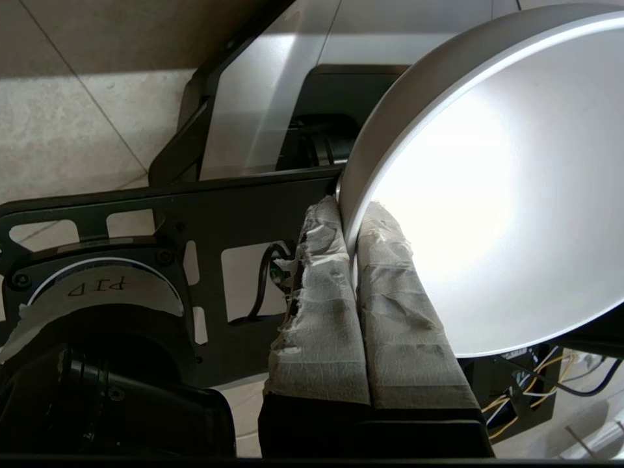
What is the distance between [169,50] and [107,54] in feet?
0.276

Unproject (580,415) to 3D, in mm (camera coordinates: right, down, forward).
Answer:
(1322, 894, 2050)

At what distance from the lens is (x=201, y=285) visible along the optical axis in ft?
0.984

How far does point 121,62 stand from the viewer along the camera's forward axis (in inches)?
23.60

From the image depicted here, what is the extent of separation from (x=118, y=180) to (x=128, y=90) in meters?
0.146

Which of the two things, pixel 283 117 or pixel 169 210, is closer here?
pixel 169 210

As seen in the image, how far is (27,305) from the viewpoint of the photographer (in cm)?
24.1

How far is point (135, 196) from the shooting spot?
0.267 m

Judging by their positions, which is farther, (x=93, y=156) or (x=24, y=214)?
(x=93, y=156)

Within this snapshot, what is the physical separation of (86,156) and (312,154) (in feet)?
1.163

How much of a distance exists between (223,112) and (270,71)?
6.7 centimetres

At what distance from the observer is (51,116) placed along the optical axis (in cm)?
60.1

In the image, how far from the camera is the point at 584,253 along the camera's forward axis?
141 mm

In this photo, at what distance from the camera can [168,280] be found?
27.2 cm

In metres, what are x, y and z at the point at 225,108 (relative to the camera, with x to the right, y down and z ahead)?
(-0.093, -0.134, 0.456)

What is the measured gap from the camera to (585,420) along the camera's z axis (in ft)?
6.864

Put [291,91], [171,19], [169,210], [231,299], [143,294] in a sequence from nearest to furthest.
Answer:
[143,294] < [169,210] < [231,299] < [291,91] < [171,19]

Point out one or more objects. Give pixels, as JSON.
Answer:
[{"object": "dish", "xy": [547, 182]}]
